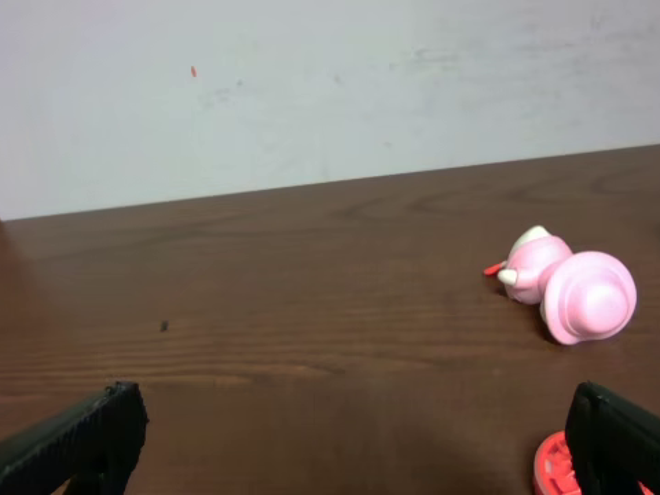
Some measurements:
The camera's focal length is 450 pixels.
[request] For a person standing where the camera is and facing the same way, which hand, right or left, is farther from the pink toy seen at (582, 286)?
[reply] Left.
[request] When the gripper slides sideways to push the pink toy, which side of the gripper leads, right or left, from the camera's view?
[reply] Right.
